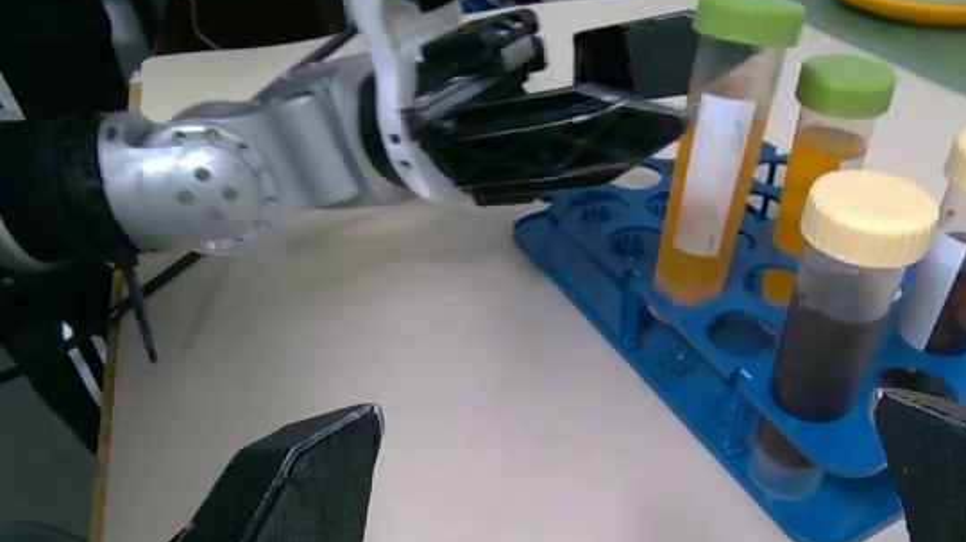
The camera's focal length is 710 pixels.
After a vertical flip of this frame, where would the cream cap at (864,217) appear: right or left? Right.
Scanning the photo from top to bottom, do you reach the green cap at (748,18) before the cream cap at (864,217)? Yes.
